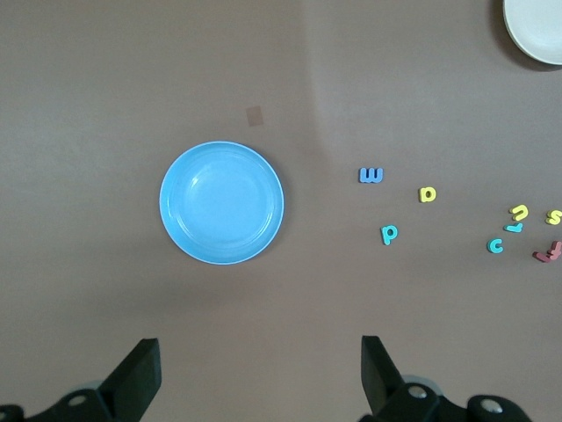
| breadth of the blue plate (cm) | 19.7 |
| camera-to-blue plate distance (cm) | 55.9 |
